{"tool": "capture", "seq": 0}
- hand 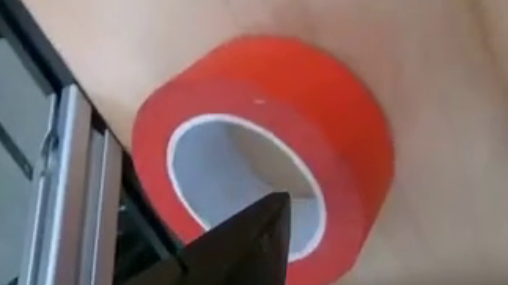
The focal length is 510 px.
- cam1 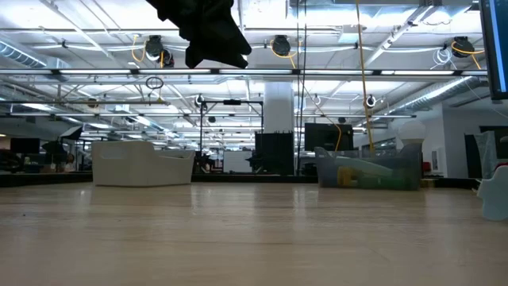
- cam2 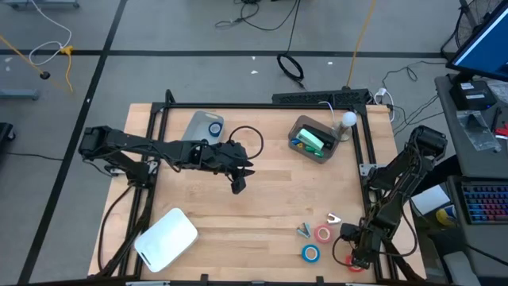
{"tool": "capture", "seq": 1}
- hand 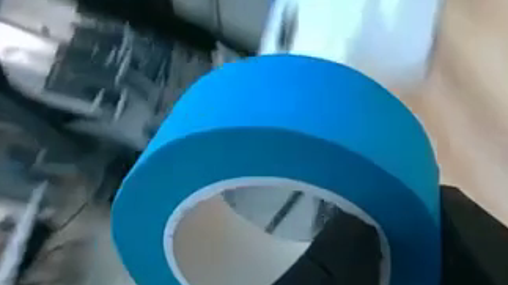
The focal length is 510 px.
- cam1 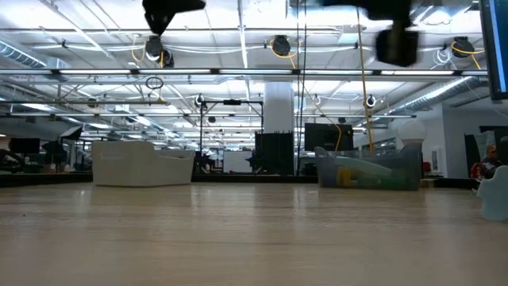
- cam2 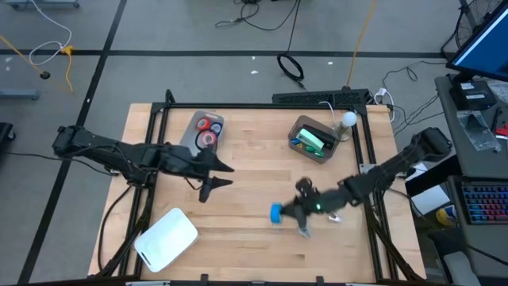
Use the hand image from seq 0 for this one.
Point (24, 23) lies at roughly 6.3 in from the camera.
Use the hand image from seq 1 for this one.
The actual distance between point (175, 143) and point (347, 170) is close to 1.1 in.
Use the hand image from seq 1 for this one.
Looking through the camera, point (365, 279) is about 2.6 in away.
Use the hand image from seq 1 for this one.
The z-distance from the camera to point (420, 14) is 16.4 in.
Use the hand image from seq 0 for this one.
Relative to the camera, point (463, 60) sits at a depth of 3.8 in.
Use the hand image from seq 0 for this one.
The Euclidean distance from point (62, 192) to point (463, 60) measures 4.8 in.
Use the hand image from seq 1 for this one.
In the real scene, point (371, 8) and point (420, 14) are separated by 2.1 in, point to point.
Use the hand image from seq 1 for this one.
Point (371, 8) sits 15.4 in from the camera.
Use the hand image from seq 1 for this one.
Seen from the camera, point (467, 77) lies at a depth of 14.3 in.
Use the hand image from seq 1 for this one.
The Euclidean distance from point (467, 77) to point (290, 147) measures 12.8 in.
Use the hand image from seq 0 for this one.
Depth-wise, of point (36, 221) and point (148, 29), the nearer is point (148, 29).
